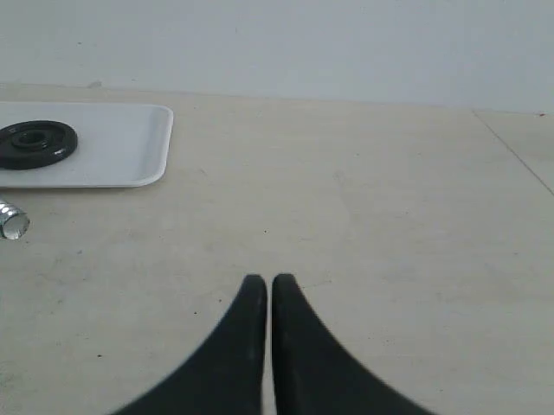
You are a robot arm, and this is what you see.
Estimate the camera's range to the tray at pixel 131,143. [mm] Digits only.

522

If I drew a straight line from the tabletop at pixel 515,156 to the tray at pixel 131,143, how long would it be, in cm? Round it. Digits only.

50

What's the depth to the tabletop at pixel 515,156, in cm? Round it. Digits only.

58

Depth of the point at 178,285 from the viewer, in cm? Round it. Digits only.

34

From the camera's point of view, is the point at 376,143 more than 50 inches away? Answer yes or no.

no

